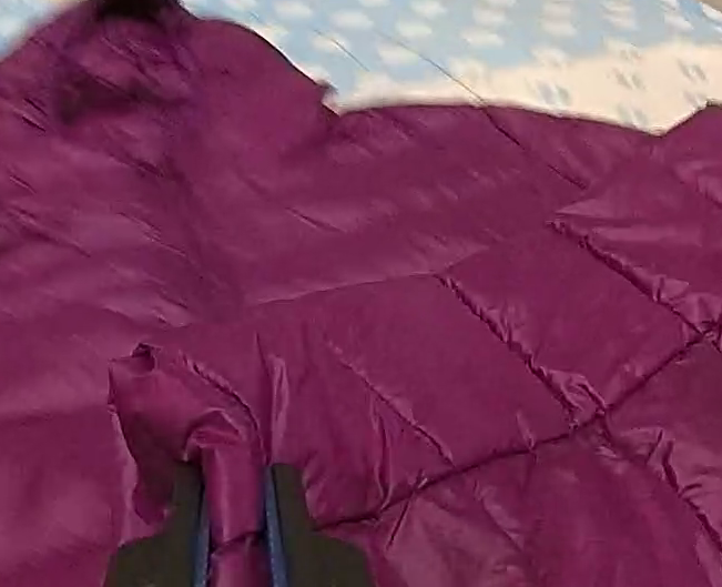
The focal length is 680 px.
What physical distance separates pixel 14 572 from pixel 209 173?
0.210 m

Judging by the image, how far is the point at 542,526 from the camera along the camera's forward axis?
153mm

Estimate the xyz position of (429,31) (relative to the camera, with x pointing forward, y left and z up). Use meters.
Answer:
(0.517, -0.060, 0.205)

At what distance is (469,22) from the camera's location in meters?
0.531

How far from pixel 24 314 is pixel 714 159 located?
0.285m

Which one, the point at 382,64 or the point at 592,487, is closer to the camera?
the point at 592,487

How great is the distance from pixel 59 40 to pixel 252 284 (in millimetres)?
255

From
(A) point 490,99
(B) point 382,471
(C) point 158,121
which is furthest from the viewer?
(A) point 490,99

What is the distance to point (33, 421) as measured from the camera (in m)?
0.211

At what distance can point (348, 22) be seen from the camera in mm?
530

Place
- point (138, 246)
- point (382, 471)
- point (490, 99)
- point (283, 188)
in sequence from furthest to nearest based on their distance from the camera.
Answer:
point (490, 99)
point (283, 188)
point (138, 246)
point (382, 471)

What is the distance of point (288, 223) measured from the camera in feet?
0.971

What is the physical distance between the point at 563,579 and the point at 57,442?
159mm

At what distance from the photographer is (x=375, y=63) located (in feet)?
1.533

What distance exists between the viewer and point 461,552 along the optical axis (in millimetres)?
141

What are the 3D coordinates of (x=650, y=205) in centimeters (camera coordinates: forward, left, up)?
(24.3, -11.1, 3.3)

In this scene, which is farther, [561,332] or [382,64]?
[382,64]

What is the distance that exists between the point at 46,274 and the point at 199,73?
0.625 ft

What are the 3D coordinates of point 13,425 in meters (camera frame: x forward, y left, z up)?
(0.209, 0.116, -0.045)

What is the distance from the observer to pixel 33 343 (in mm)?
235

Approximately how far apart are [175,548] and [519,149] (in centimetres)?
29.9

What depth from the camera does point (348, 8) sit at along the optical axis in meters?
0.561

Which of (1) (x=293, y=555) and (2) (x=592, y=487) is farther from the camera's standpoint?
(2) (x=592, y=487)
